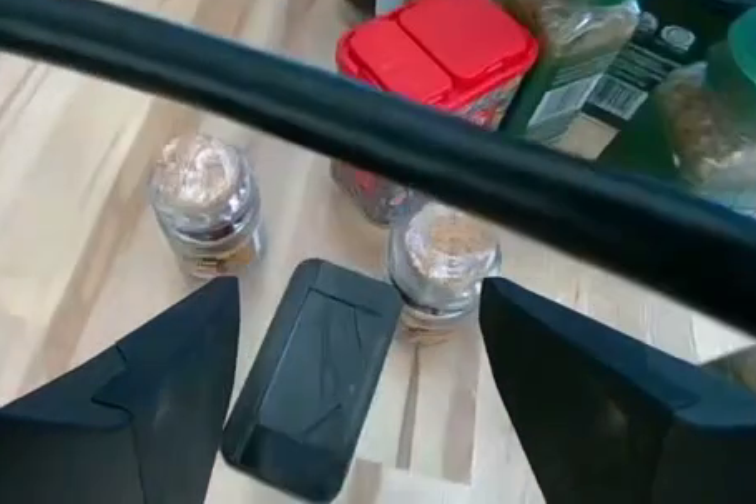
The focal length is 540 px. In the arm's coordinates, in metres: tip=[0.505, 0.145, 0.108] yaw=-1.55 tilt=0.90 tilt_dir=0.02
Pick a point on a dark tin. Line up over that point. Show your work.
Dark tin: pixel (316, 358)
Where the gripper would land: (354, 345)
Gap right in the image ~ -0.010 m
Gap up in the image ~ -0.003 m
Image right, in the arm's axes = (cos(yaw), sin(yaw)) = (cos(-1.55), sin(-1.55)) = (0.021, -1.000)
Image up, in the arm's axes = (-sin(yaw), cos(yaw)) = (1.000, 0.021)
Move = gap right * image right + gap up * image up = -0.010 * (0.021, -1.000) + (-0.003) * (1.000, 0.021) = (-0.003, 0.010) m
New position = tip + move = (0.505, 0.145) + (-0.003, 0.010) = (0.502, 0.155) m
Length of the move = sqrt((-0.003)**2 + 0.010**2) = 0.010 m
Lined up before moving (within 0.02 m)? 0.010 < 0.02, so yes
